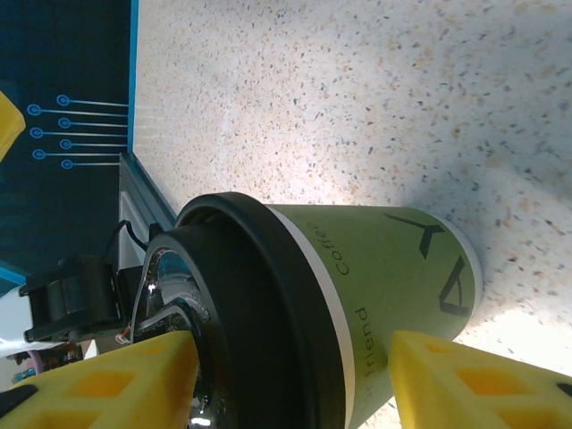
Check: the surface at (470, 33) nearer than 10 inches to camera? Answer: yes
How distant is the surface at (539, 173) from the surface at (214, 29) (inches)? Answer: 11.3 inches
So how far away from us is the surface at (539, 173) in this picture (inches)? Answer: 5.0 inches
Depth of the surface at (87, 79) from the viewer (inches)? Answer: 21.8 inches
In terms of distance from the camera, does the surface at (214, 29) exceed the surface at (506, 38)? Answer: yes
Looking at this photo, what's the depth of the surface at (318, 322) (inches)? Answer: 3.1 inches
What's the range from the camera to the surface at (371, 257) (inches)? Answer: 4.0 inches
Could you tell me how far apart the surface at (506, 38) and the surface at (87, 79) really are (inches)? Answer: 23.7 inches
